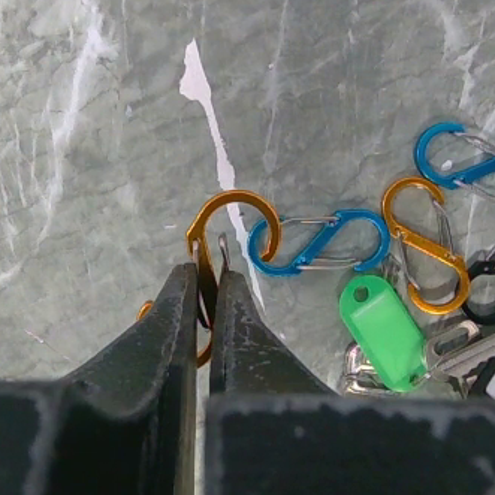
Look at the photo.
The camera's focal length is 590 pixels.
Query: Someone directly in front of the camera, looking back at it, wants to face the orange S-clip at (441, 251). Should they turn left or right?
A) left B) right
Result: A
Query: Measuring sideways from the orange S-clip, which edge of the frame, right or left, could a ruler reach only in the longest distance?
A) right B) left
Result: B
